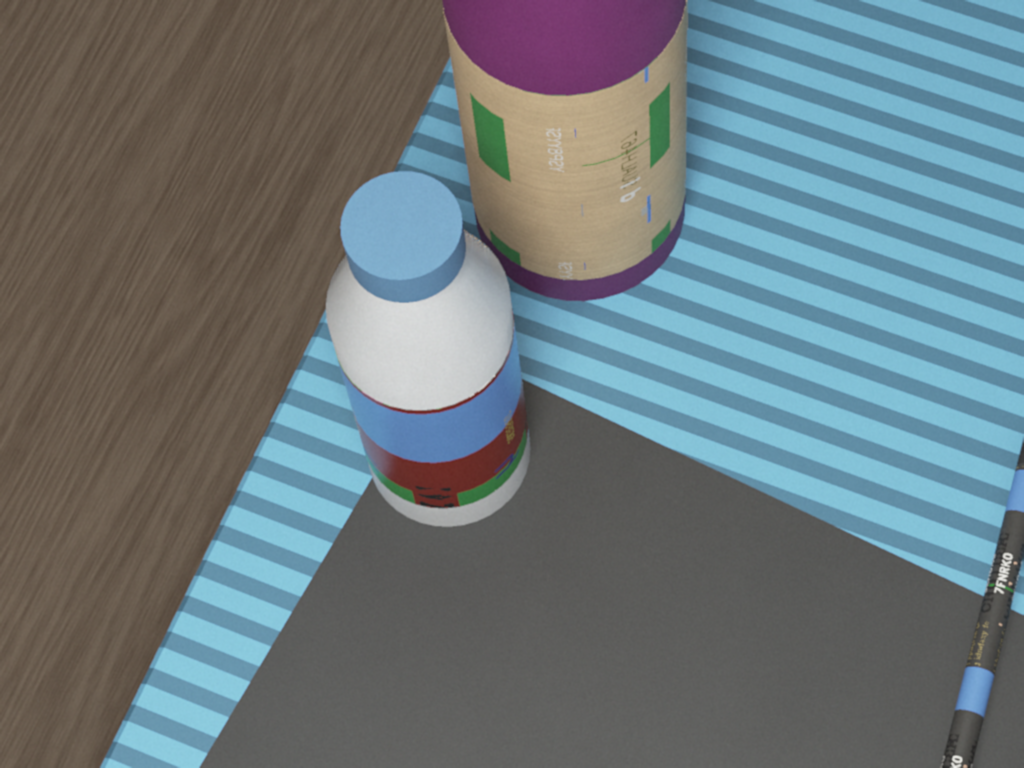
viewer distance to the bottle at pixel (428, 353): 644 millimeters
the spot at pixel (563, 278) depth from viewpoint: 759 millimeters
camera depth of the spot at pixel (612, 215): 725 millimeters
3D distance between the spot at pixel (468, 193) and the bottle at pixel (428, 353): 155 millimeters
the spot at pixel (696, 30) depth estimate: 809 millimeters
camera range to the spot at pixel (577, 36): 638 millimeters
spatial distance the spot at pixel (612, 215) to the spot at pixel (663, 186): 18 millimeters
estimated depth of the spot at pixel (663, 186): 731 millimeters
